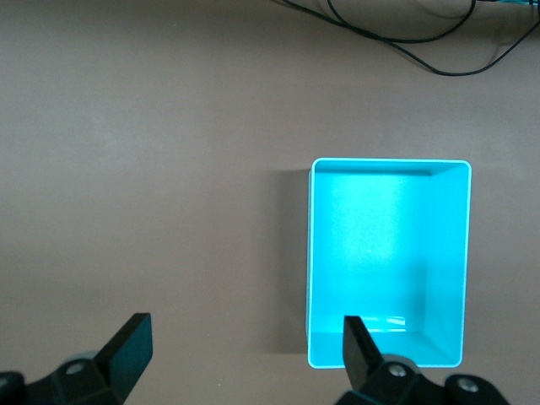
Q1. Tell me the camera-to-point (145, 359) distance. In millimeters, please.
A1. 143

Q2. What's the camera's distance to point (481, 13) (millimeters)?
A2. 579

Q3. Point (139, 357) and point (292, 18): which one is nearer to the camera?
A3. point (139, 357)

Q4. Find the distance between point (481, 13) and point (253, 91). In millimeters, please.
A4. 432

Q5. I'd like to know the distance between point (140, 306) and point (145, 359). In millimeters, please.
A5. 490

